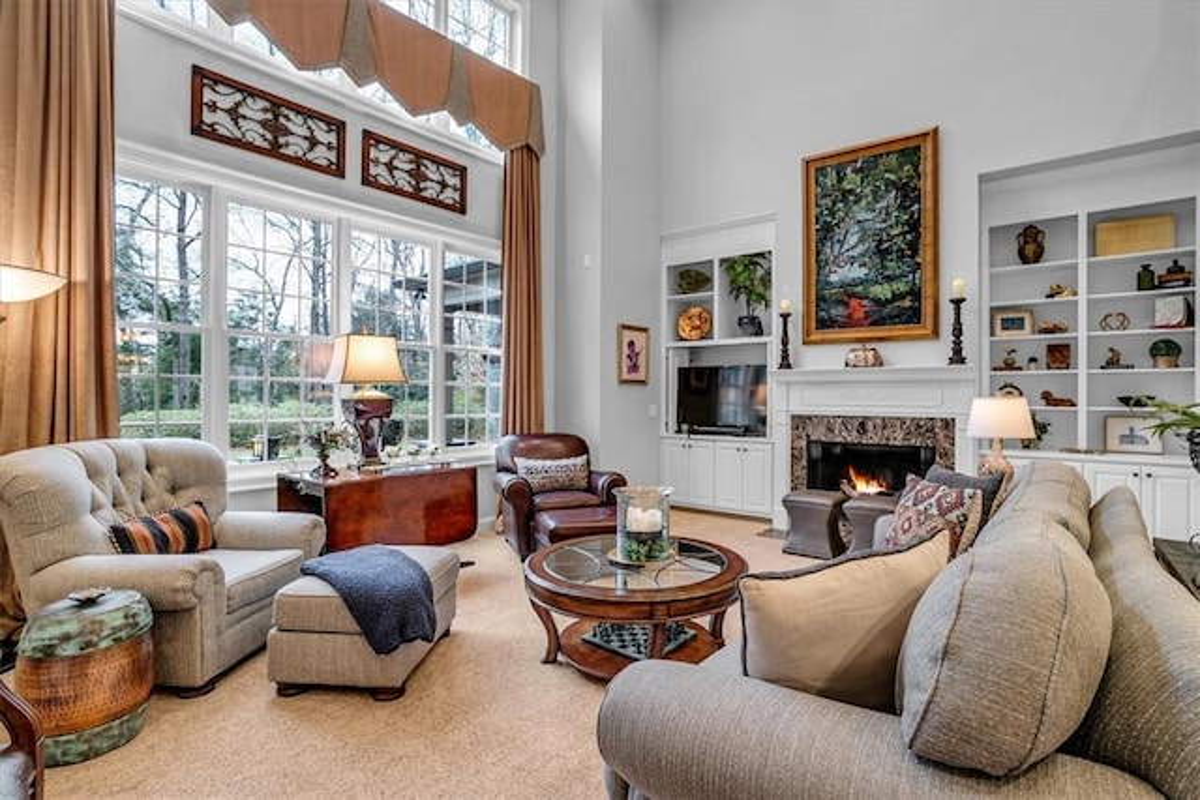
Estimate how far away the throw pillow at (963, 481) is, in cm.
258.6
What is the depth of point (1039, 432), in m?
4.801
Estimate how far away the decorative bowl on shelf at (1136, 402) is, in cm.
443.0
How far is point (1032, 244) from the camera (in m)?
4.809
